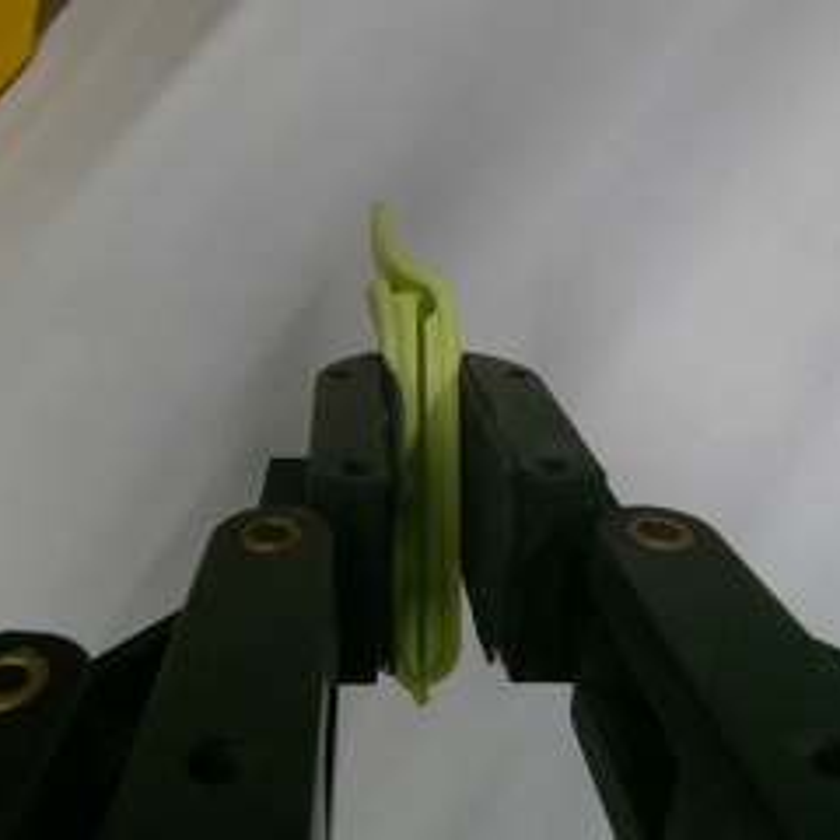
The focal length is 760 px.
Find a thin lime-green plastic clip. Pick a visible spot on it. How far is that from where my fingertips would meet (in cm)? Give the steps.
Where the fingertips would meet: at (439, 434), depth: about 11.2 cm
Thin lime-green plastic clip: at (414, 313), depth: about 9.4 cm
Ahead = object depth - fingertip depth = 9.4 - 11.2 = -1.8 cm
Right of the fingertips: about -0.4 cm
Down from the fingertips: about -1.5 cm
Total distance = sqrt(ahead^2 + right^2 + down^2) = sqrt((-1.8)^2 + (-0.4)^2 + (-1.5)^2) = 2.4 cm
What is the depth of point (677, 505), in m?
0.145
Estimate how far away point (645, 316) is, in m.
0.152
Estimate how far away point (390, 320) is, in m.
0.094
